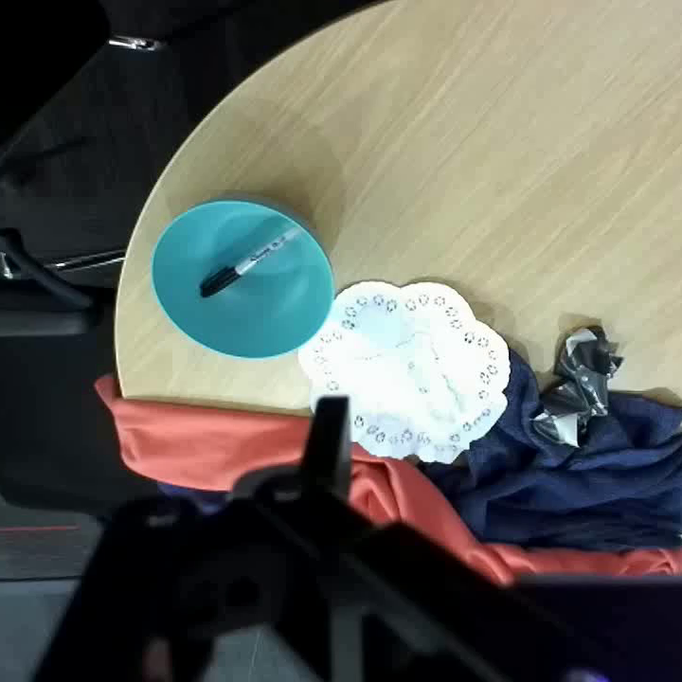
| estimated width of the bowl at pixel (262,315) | 0.166m |
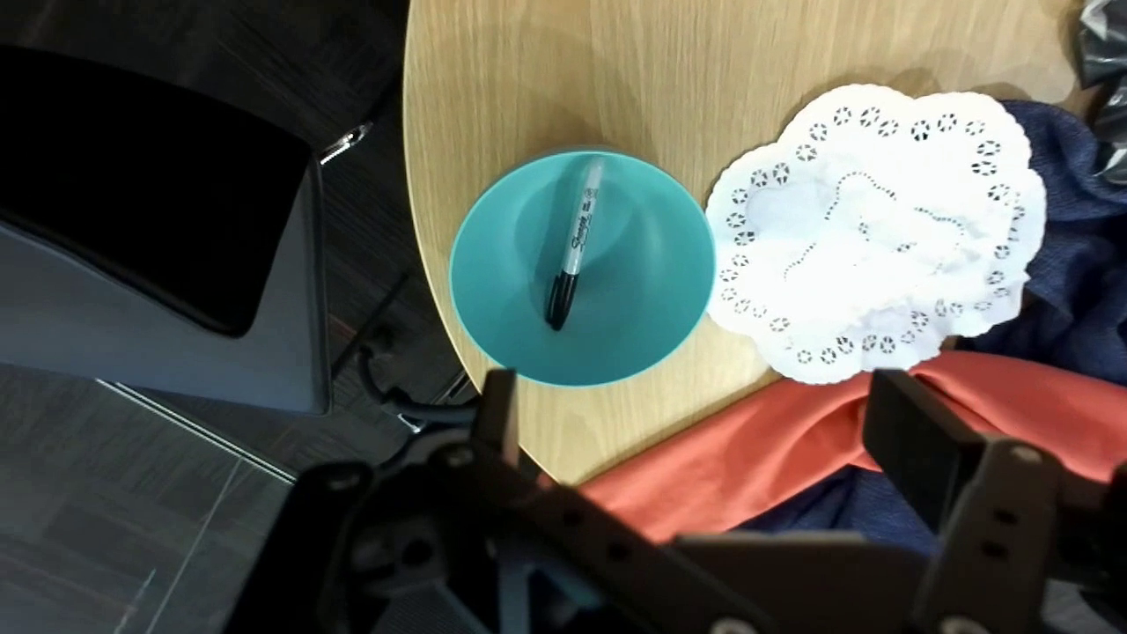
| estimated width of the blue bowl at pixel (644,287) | 0.171m |
